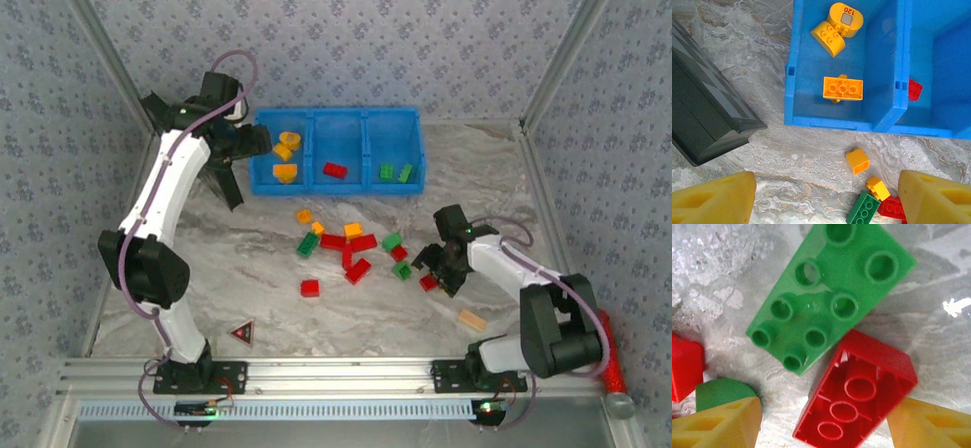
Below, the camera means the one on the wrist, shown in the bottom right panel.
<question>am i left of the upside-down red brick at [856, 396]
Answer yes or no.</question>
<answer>Yes.</answer>
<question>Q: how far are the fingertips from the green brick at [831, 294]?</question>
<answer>59 mm.</answer>
